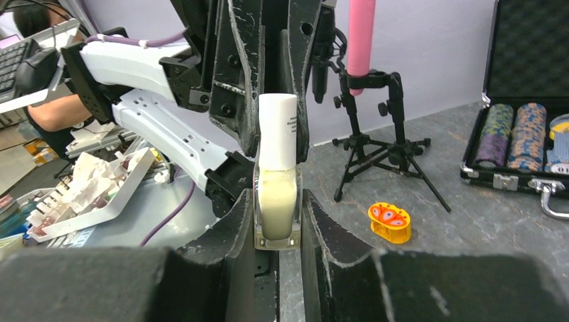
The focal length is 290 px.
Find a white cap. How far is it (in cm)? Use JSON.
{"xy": [277, 104], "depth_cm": 11.9}
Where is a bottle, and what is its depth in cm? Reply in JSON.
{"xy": [277, 189], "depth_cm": 11.8}
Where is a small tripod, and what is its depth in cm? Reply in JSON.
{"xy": [398, 151], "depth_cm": 47.9}
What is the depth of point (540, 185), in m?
0.385
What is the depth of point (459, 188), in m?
0.464
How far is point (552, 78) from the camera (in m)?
0.508
